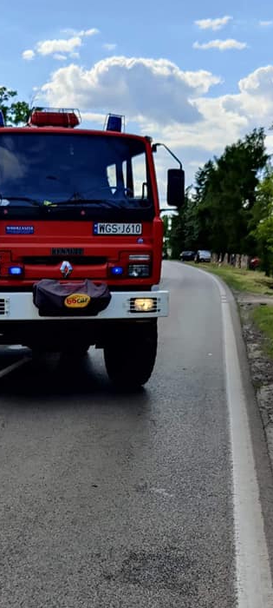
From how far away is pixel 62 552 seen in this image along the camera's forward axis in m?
4.34

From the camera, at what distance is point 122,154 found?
29.9 ft

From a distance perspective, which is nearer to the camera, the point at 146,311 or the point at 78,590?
the point at 78,590

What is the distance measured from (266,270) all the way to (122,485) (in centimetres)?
6303

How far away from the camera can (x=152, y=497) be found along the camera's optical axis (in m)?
5.41

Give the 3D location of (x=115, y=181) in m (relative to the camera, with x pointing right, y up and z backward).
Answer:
(-0.22, 1.28, -8.98)

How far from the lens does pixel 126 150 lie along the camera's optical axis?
918 cm

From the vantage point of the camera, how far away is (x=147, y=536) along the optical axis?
4665 millimetres

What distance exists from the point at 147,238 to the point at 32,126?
1.98 metres

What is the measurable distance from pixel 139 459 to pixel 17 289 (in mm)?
2797

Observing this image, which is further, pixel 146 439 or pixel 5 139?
pixel 5 139

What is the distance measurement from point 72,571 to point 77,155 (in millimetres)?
5629

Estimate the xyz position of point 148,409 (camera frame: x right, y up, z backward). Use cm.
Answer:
(12, -105, -837)

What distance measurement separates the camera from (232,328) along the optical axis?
55.1ft

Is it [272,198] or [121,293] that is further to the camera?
[272,198]

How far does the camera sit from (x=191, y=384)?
9.97 m

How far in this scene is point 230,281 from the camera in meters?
36.7

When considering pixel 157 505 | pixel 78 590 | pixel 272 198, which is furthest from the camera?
pixel 272 198

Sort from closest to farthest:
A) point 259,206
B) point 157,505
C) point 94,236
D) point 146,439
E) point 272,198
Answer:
point 157,505 → point 146,439 → point 94,236 → point 272,198 → point 259,206

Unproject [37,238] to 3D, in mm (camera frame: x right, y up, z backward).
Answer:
(-995, 656, -8558)

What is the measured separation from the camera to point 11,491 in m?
5.42

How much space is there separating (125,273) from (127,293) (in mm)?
209

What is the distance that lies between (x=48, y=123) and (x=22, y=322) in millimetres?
2620
